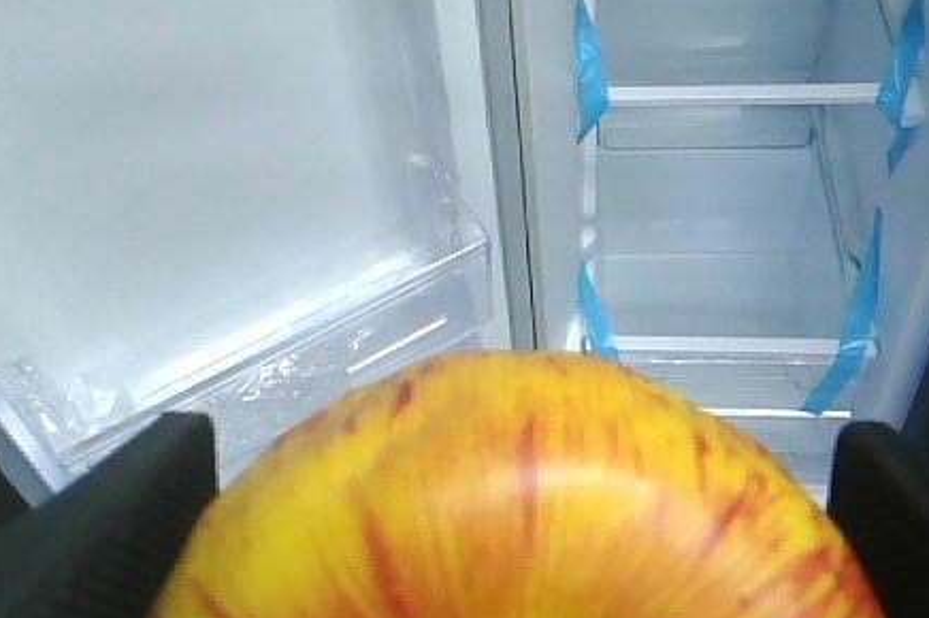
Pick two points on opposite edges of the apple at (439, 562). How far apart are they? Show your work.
Real size ≈ 6.1 cm
Edge pixels: (177, 562), (857, 562)
Size in the image = 857 - 177 = 680 px
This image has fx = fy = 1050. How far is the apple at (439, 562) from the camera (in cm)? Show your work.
Distance from the camera = focal length · real size / size in the image = 1050 · 6.1 / 680 = 9.4 cm
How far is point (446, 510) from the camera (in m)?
0.09
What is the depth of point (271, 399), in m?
0.63
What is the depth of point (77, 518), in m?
0.09
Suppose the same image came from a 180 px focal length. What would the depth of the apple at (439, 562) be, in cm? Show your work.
Distance from the camera = focal length · real size / size in the image = 180 · 6.1 / 680 = 1.6 cm
